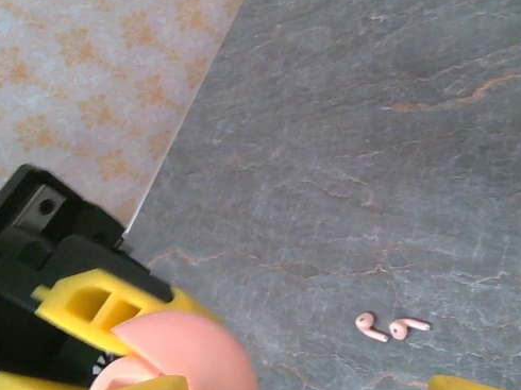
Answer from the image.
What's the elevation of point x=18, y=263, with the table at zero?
29.2 centimeters

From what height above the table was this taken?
33.6 centimeters

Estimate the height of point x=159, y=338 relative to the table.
26.6 centimeters

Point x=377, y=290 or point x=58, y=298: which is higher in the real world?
Point x=58, y=298

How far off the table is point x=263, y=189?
0.0 centimeters

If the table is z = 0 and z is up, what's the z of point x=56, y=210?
28.0 centimeters

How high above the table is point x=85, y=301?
27.6 centimeters

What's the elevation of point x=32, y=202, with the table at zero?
28.8 centimeters

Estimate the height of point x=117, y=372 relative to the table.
27.0 centimeters

